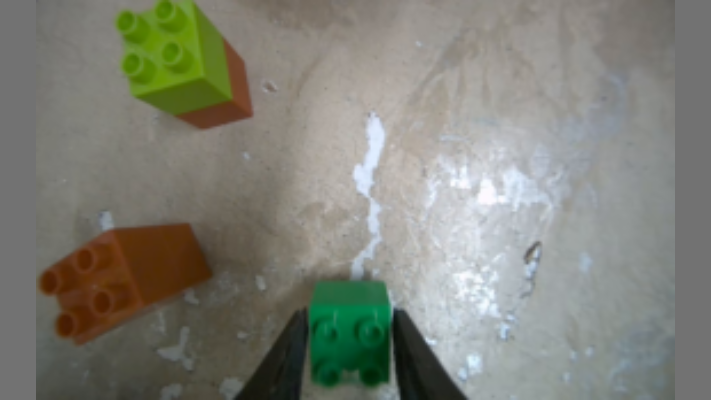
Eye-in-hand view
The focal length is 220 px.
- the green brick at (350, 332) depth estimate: 8.4 cm
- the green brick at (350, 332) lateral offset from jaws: 0.1 cm to the left
